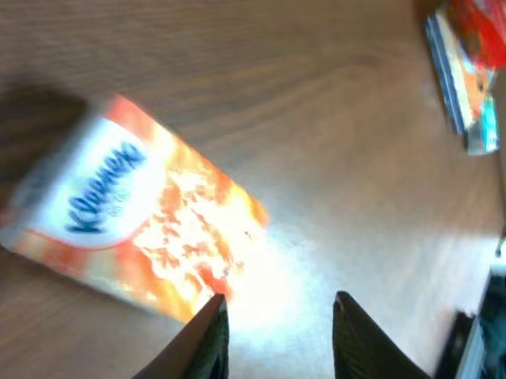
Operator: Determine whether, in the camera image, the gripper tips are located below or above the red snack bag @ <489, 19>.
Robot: below
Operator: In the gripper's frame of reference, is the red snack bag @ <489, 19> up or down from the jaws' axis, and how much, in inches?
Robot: 3.0 inches up
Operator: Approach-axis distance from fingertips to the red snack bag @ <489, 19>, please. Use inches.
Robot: 12.3 inches
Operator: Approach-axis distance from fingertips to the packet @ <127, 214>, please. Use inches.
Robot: 0.7 inches
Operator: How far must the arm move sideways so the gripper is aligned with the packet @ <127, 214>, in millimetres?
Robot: 46 millimetres left
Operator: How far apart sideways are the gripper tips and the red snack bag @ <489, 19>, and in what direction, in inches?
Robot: 8.2 inches right
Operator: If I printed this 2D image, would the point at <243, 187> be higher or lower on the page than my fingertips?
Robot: higher
